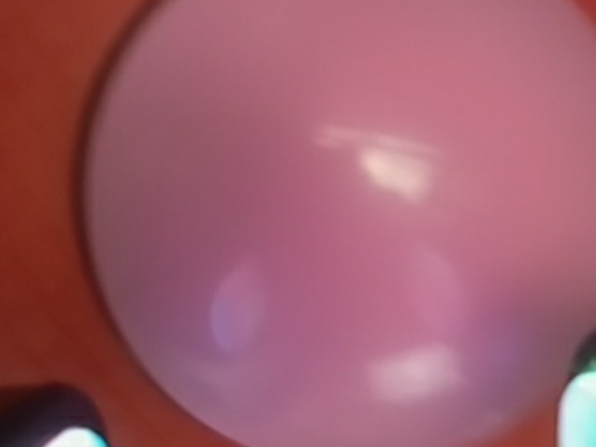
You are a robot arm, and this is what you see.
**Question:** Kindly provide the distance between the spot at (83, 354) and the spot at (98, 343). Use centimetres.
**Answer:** 0.3 cm

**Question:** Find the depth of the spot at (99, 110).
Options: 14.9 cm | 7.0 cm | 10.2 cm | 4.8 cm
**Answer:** 10.2 cm

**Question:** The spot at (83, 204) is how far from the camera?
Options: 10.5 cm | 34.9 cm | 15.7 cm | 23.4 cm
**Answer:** 10.5 cm

